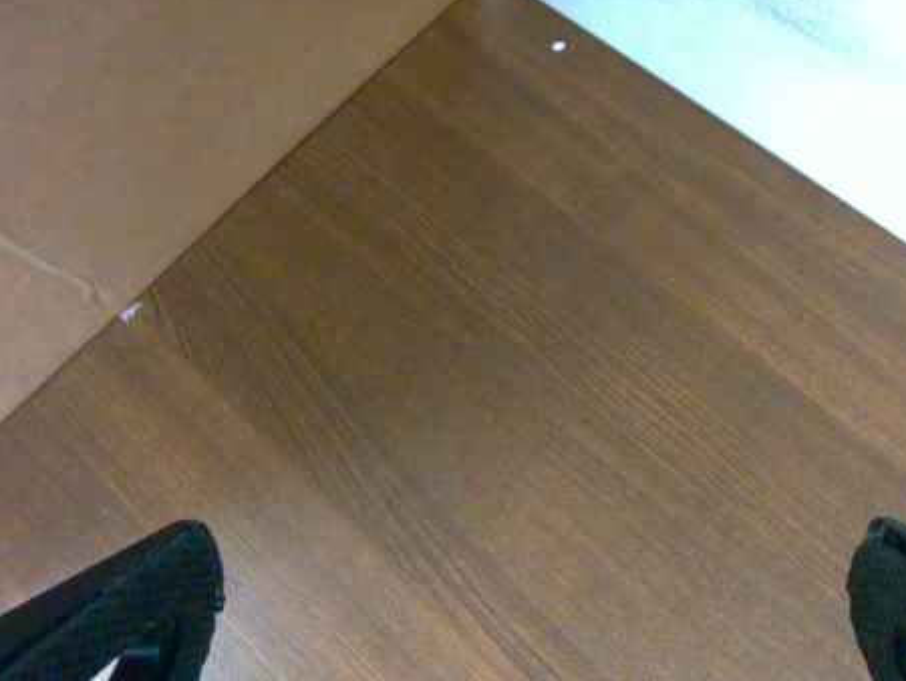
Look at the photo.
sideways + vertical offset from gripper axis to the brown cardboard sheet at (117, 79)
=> left 261mm, up 31mm
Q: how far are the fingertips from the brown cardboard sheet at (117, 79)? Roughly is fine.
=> about 433mm
